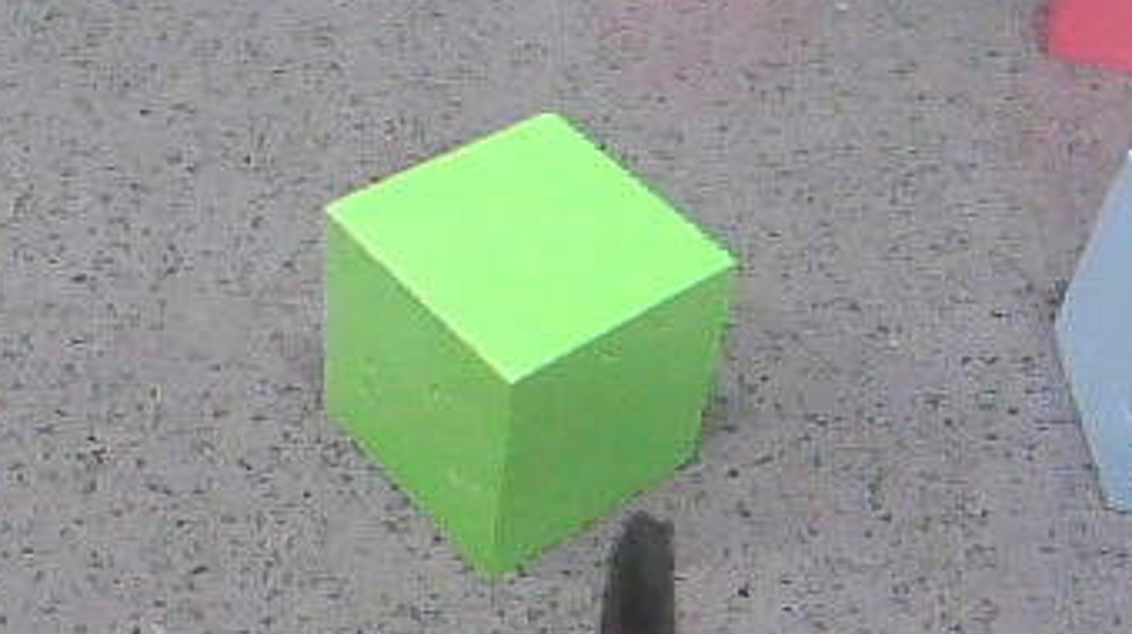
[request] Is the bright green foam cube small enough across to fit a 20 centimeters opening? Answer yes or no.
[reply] yes
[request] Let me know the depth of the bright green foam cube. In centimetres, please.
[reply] 31.4 centimeters
